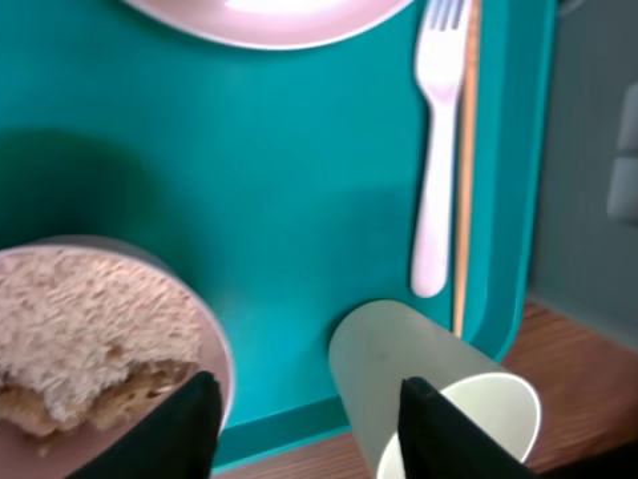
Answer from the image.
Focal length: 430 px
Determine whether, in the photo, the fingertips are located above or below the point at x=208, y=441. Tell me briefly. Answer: The fingertips appear above the point at x=208, y=441 in the photo.
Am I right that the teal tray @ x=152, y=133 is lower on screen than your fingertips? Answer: No.
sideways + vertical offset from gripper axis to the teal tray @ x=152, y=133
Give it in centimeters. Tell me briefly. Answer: Go 6.5 centimeters to the left and 3.4 centimeters up.
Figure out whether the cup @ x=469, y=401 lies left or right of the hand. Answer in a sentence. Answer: Aligning the TCP with the cup @ x=469, y=401 requires a shift to the right.
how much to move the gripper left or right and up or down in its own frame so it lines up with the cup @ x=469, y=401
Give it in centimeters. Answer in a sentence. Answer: It's 7.2 centimeters to the right and 7.7 centimeters down in the gripper's frame.
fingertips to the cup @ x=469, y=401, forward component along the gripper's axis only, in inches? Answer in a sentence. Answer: In the pointing direction, the distance still to close between the jaws and the cup @ x=469, y=401 is 2.8 inches.
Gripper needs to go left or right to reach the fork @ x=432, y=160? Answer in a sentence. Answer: Relative to my fingers, the fork @ x=432, y=160 is on my right.
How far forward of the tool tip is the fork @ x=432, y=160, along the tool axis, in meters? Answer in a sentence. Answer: Along the tool axis, the fork @ x=432, y=160 sits beyond the tool tip by 0.137 meters.
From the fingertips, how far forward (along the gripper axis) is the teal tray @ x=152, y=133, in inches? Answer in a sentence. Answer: Only counting the approach direction, the teal tray @ x=152, y=133 is forward of the fingertip plane by 4.2 inches.
